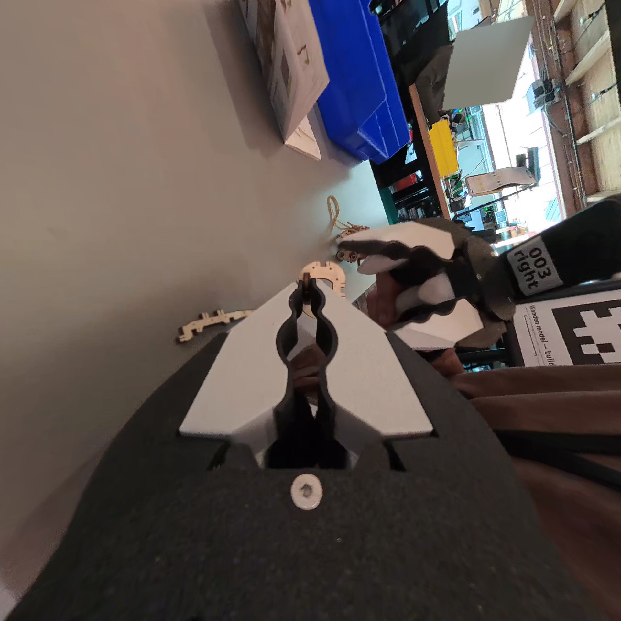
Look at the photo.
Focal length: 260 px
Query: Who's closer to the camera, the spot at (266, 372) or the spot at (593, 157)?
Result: the spot at (266, 372)
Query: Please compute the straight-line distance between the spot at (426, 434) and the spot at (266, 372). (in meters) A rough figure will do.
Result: 0.05 metres
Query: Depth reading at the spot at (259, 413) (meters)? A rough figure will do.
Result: 0.07 metres
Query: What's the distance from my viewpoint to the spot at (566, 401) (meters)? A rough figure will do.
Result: 0.23 metres
